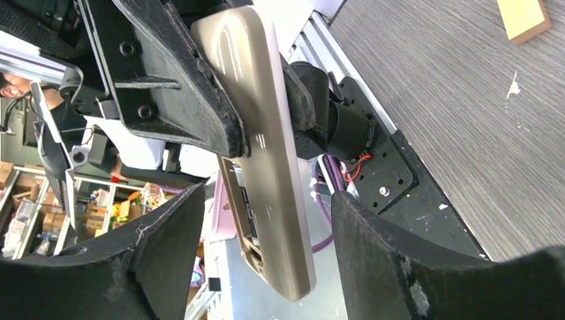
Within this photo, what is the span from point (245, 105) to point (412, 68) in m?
0.311

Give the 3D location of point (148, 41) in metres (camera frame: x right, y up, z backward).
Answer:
(-0.057, 0.050, -0.133)

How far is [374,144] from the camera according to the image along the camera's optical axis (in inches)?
14.82

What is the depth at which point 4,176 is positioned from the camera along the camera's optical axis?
334.1cm

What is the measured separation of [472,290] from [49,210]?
4328 millimetres

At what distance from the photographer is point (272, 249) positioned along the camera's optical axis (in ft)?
0.456

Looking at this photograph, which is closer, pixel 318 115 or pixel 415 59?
pixel 318 115

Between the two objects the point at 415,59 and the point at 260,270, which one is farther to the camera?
the point at 415,59

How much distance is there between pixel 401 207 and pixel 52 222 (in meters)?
4.112

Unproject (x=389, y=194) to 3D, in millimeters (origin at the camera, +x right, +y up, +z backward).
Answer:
(114, -37, -348)

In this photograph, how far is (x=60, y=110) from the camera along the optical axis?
541 mm

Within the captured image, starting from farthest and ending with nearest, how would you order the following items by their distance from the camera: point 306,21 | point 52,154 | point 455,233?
1. point 306,21
2. point 52,154
3. point 455,233

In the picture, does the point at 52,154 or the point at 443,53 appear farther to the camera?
the point at 52,154

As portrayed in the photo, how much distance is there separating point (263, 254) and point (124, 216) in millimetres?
4209

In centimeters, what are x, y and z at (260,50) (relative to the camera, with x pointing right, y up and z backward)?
(-0.8, 3.8, -10.9)

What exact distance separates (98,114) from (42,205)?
13.304 feet

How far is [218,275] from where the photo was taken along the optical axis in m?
0.702

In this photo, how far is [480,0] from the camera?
31.3cm

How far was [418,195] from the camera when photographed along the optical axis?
325mm

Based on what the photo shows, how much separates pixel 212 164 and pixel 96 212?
3.923 metres

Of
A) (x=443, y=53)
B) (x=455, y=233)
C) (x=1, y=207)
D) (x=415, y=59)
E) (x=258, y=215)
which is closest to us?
(x=258, y=215)

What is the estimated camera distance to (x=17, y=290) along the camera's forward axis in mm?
43

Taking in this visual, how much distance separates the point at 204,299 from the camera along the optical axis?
692 millimetres
